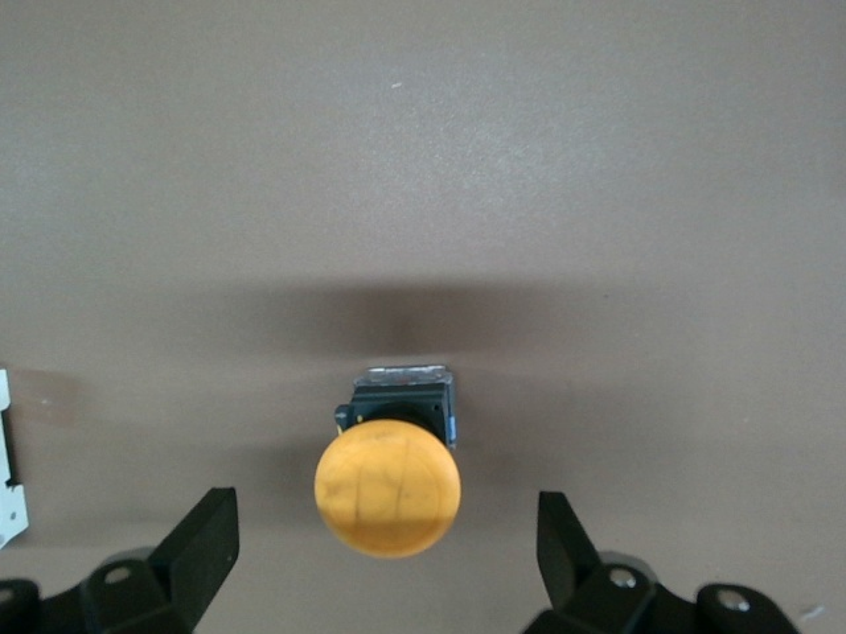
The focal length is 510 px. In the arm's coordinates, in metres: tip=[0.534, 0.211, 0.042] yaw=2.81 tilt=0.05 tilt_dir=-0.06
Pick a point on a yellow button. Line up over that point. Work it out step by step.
Yellow button: at (386, 481)
Going straight down, the gripper lands at: (392, 505)
Gap right in the image ≈ 0.001 m
Gap up in the image ≈ 0.021 m
Image right, in the arm's axes = (cos(yaw), sin(yaw)) = (cos(2.81), sin(2.81)) = (-0.946, 0.326)
Image up, in the arm's axes = (-sin(yaw), cos(yaw)) = (-0.326, -0.946)
Move = gap right × image right + gap up × image up = 0.001 × (-0.946, 0.326) + 0.021 × (-0.326, -0.946) = (-0.008, -0.020) m
Goal = tip + move = (0.534, 0.211) + (-0.008, -0.020) = (0.526, 0.191) m
Distance to move = √((-0.008)² + (-0.020)²) = 0.022 m
Lined up before moving (within 0.02 m)? 0.022 ≥ 0.02, so no
